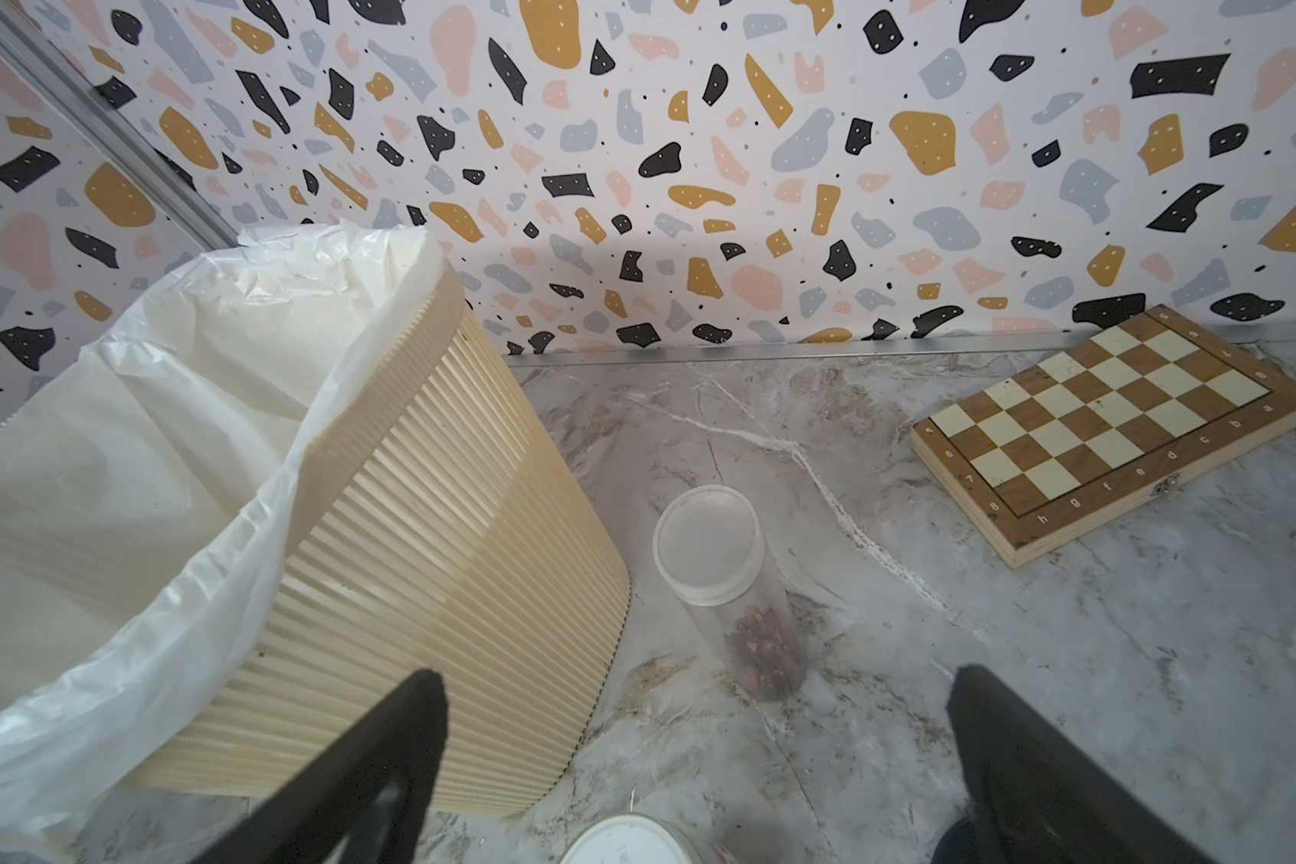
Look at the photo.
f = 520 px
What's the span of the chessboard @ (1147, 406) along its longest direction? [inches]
Around 9.5 inches long.
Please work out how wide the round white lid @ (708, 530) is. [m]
About 0.054 metres.
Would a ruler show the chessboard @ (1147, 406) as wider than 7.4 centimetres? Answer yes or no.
Yes
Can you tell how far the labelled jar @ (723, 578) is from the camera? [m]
Roughly 0.238 metres.
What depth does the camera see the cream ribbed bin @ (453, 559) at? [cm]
It's 24.7 centimetres away.
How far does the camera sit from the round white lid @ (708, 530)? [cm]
Around 25.6 centimetres.
